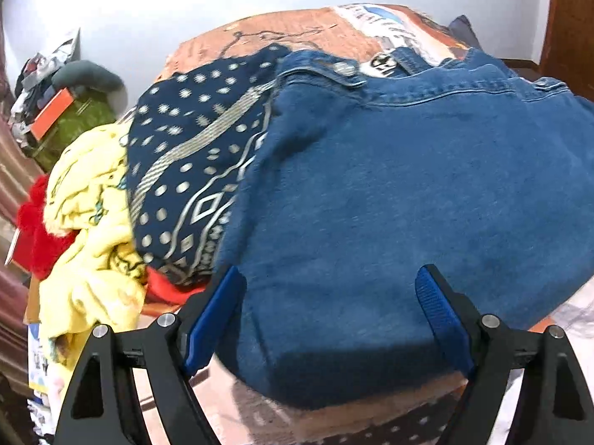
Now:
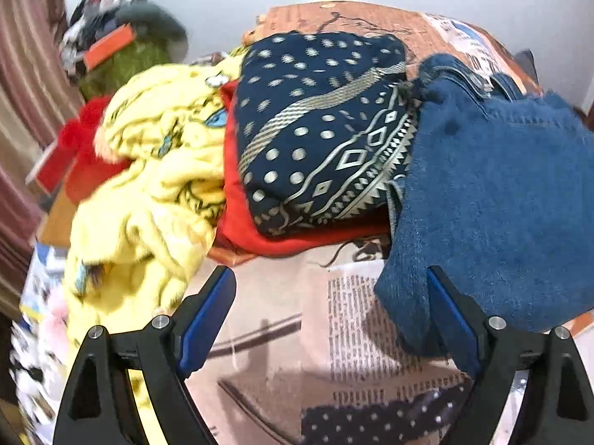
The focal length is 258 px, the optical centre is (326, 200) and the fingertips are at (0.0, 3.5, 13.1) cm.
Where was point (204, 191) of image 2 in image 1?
[129, 253]
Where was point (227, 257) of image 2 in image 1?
[159, 311]
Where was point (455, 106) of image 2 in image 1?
[305, 112]
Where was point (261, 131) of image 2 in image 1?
[134, 197]
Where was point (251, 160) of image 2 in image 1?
[133, 226]
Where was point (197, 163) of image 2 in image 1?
[117, 228]
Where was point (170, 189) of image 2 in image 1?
[101, 257]
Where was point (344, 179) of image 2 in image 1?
[200, 231]
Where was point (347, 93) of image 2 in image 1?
[219, 127]
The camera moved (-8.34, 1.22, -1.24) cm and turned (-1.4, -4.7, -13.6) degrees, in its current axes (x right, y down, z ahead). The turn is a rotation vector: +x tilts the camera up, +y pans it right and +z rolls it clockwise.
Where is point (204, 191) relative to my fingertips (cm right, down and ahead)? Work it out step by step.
In image 1: (129, 253)
Lens distortion: too large to triangulate
Estimated depth ≈ 26.6 cm
Right of the camera ≈ -13.7 cm
Down from the camera ≈ -1.0 cm
Offset = (right, down, depth) - fingertips = (-13.7, -1.0, 26.6) - (0.0, 3.5, 13.1) = (-13.7, -4.5, 13.5) cm
Is that point where the fingertips would close? no
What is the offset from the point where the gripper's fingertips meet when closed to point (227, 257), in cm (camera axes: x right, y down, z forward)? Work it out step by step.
In image 1: (159, 311)
Lens distortion: too large to triangulate
Estimated depth ≈ 24.9 cm
Right of the camera ≈ -10.2 cm
Down from the camera ≈ 5.9 cm
Offset = (right, down, depth) - fingertips = (-10.2, 5.9, 24.9) - (0.0, 3.5, 13.1) = (-10.2, 2.4, 11.8) cm
Is that point where the fingertips would close? no
